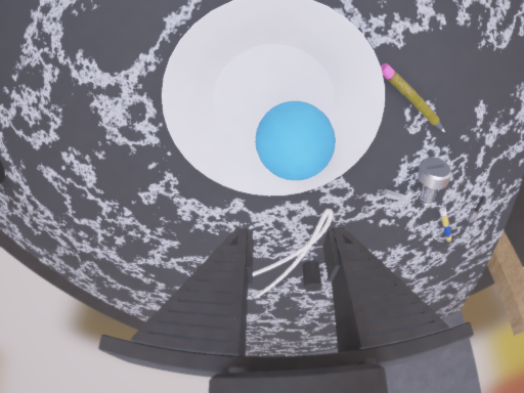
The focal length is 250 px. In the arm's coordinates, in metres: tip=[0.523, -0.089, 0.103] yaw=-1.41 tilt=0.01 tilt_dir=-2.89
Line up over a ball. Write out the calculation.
Ball: at (295, 140)
Going straight down, the gripper lands at: (281, 142)
Error right in the picture ~ 0.008 m
Error up in the picture ~ 0.002 m
Picture right, in the arm's axes = (cos(yaw), sin(yaw)) = (cos(-1.41), sin(-1.41)) = (0.160, -0.987)
Picture up, in the arm's axes = (-sin(yaw), cos(yaw)) = (0.987, 0.160)
Move = error right * picture right + error up * picture up = 0.008 * (0.160, -0.987) + 0.002 * (0.987, 0.160) = (0.003, -0.008) m
Target = tip + move = (0.523, -0.089) + (0.003, -0.008) = (0.526, -0.097) m
Distance to move = sqrt(0.003**2 + (-0.008)**2) = 0.009 m
Lined up before moving (within 0.02 m)? 0.009 < 0.02, so yes
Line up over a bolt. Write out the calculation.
Bolt: at (433, 178)
Going straight down, the gripper lands at: (281, 142)
Error right in the picture ~ 0.162 m
Error up in the picture ~ -0.051 m
Picture right, in the arm's axes = (cos(yaw), sin(yaw)) = (cos(-1.41), sin(-1.41)) = (0.160, -0.987)
Picture up, in the arm's axes = (-sin(yaw), cos(yaw)) = (0.987, 0.160)
Move = error right * picture right + error up * picture up = 0.162 * (0.160, -0.987) + (-0.051) * (0.987, 0.160) = (-0.024, -0.168) m
Target = tip + move = (0.523, -0.089) + (-0.024, -0.168) = (0.499, -0.257) m
Distance to move = sqrt((-0.024)**2 + (-0.168)**2) = 0.170 m
Lined up before moving (within 0.02 m)? 0.170 >= 0.02, so no
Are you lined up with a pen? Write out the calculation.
Pen: at (410, 95)
Going straight down, the gripper lands at: (281, 142)
Error right in the picture ~ 0.117 m
Error up in the picture ~ 0.024 m
Picture right, in the arm's axes = (cos(yaw), sin(yaw)) = (cos(-1.41), sin(-1.41)) = (0.160, -0.987)
Picture up, in the arm's axes = (-sin(yaw), cos(yaw)) = (0.987, 0.160)
Move = error right * picture right + error up * picture up = 0.117 * (0.160, -0.987) + 0.024 * (0.987, 0.160) = (0.042, -0.112) m
Target = tip + move = (0.523, -0.089) + (0.042, -0.112) = (0.565, -0.201) m
Distance to move = sqrt(0.042**2 + (-0.112)**2) = 0.120 m
Lined up (within 0.02 m)? 0.120 >= 0.02, so no
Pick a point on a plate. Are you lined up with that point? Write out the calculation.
Plate: at (263, 74)
Going straight down, the gripper lands at: (281, 142)
Error right in the picture ~ -0.011 m
Error up in the picture ~ 0.029 m
Picture right, in the arm's axes = (cos(yaw), sin(yaw)) = (cos(-1.41), sin(-1.41)) = (0.160, -0.987)
Picture up, in the arm's axes = (-sin(yaw), cos(yaw)) = (0.987, 0.160)
Move = error right * picture right + error up * picture up = -0.011 * (0.160, -0.987) + 0.029 * (0.987, 0.160) = (0.027, 0.015) m
Target = tip + move = (0.523, -0.089) + (0.027, 0.015) = (0.550, -0.074) m
Distance to move = sqrt(0.027**2 + 0.015**2) = 0.031 m
Lined up (within 0.02 m)? 0.031 >= 0.02, so no
